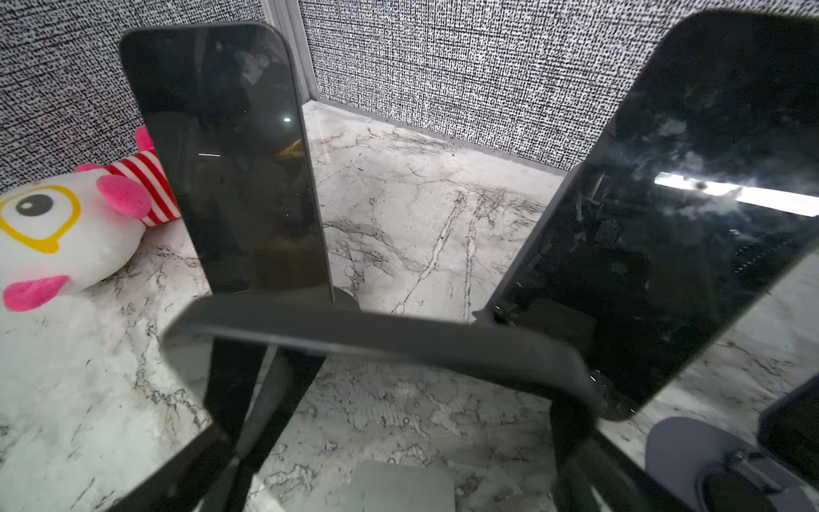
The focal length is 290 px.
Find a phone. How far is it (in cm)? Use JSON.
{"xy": [208, 75], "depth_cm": 12.3}
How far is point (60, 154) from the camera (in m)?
0.33
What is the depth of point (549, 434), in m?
0.08
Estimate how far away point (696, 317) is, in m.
0.11
